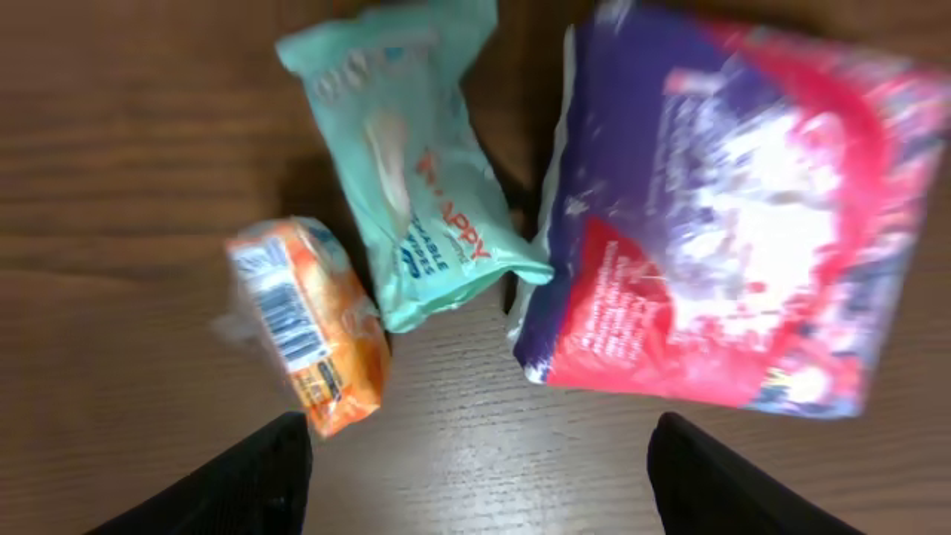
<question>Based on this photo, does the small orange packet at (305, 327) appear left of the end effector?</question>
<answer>yep</answer>
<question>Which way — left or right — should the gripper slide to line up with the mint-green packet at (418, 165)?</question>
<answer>left</answer>
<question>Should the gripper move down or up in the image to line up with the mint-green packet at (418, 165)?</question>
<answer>up</answer>
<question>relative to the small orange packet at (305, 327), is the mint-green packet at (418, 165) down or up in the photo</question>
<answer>up</answer>
